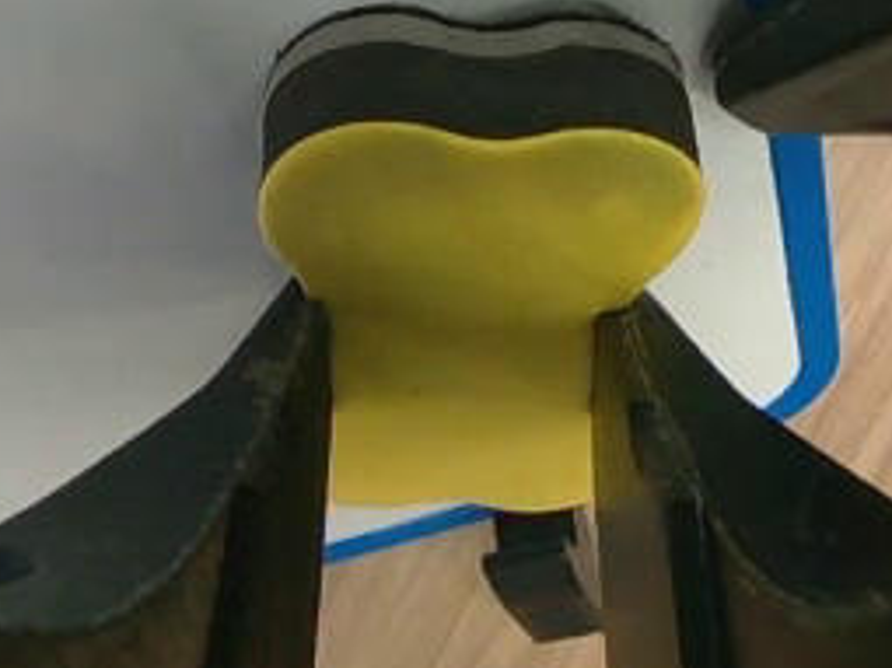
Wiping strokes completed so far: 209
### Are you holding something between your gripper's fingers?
Yes, there is an object held between my gripper's fingers.

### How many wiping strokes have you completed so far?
I have completed 209 wiping strokes so far.

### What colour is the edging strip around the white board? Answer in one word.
Blue

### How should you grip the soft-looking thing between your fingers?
Firmly, but without crushing it.

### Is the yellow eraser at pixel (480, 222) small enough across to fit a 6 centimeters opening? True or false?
true

